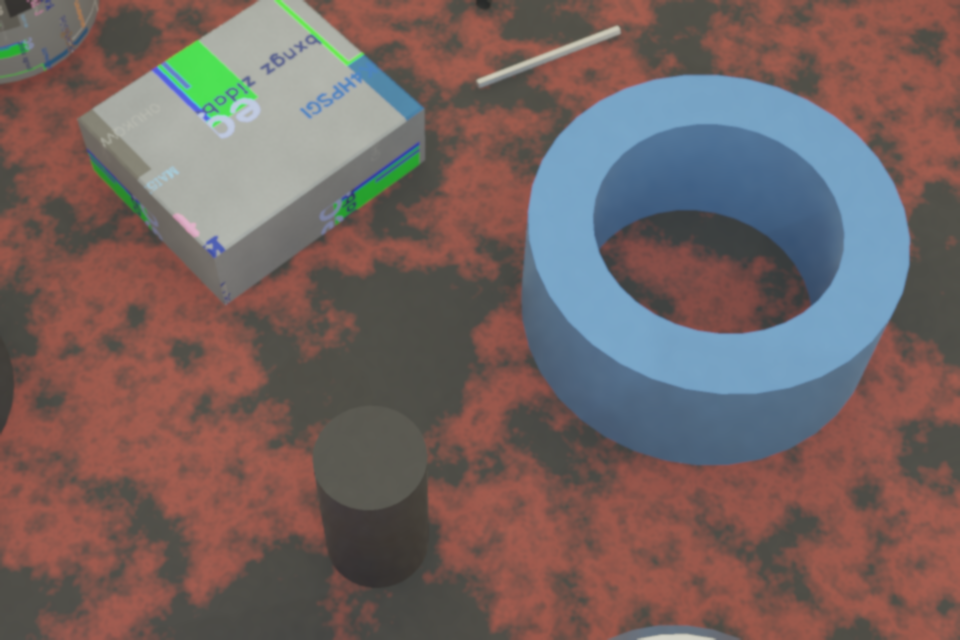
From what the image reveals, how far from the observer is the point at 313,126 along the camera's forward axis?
0.512 m

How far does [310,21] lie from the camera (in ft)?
1.752

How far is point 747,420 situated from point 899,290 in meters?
0.059

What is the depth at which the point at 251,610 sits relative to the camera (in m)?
0.461

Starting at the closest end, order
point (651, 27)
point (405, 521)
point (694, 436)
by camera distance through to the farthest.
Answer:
1. point (405, 521)
2. point (694, 436)
3. point (651, 27)

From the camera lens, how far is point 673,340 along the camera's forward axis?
1.490 ft

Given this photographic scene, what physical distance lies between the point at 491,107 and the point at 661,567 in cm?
17.9

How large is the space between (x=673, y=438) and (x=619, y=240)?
0.084m

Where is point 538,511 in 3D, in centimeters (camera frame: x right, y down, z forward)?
(1.8, 5.8, 47.8)

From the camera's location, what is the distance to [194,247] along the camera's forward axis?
0.497 m

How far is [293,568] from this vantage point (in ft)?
1.534

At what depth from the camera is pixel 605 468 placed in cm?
48.6

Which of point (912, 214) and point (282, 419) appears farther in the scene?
point (912, 214)

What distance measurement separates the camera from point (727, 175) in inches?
20.30

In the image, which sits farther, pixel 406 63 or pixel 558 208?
pixel 406 63

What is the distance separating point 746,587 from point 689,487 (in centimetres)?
3.5

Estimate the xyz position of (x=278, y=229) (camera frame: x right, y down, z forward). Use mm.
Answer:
(-64, -29, 503)
